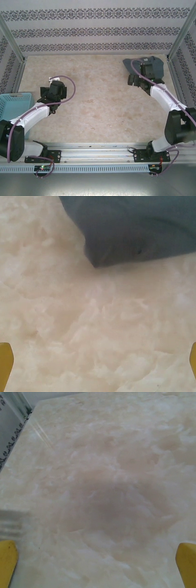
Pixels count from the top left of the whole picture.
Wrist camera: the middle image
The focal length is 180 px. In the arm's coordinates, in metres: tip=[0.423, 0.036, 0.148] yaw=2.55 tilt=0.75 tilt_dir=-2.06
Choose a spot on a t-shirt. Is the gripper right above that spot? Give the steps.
T-shirt: pixel (152, 211)
Going straight down, the gripper lands at: (111, 344)
Offset right in the image ≈ 0.053 m
Offset up in the image ≈ 0.150 m
Image right, in the arm's axes = (cos(yaw), sin(yaw)) = (cos(2.55), sin(2.55)) = (-0.830, 0.558)
Image up, in the arm's axes = (-sin(yaw), cos(yaw)) = (-0.558, -0.830)
Move = offset right × image right + offset up × image up = 0.053 × (-0.830, 0.558) + 0.150 × (-0.558, -0.830) = (-0.128, -0.095) m
New position = tip + move = (0.423, 0.036) + (-0.128, -0.095) = (0.295, -0.059) m
Length of the move = √((-0.128)² + (-0.095)²) = 0.159 m
Lined up (within 0.02 m)? 0.159 ≥ 0.02, so no
